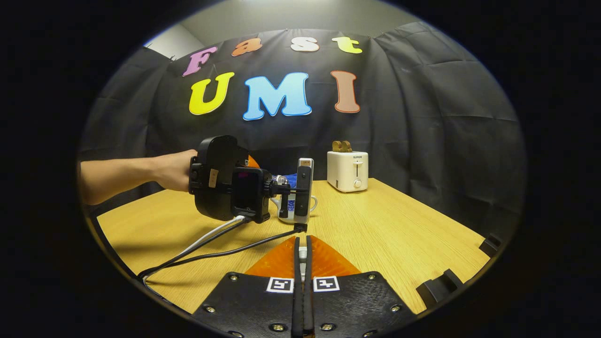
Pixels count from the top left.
Question: Check if the spot at pixel (181, 211) is closer to camera than the spot at pixel (290, 112). Reply YES or NO.
Answer: YES

Question: Tell me the distance from the viewpoint to the spot at pixel (202, 84). In cm, please.
Answer: approx. 61.8 centimetres

Question: need distance the spot at pixel (202, 84) to the spot at pixel (249, 228)
In cm, please.
Answer: approx. 96.7 centimetres

Question: What's farther from the viewpoint: the spot at pixel (224, 88) or the spot at pixel (249, 228)?
Answer: the spot at pixel (224, 88)

Question: How far from the camera would you say the spot at pixel (321, 170) is (cm)?
Answer: approx. 74.8 centimetres

Question: What's the depth of the spot at pixel (291, 77) in this frame (cm)?
Answer: approx. 65.0 centimetres

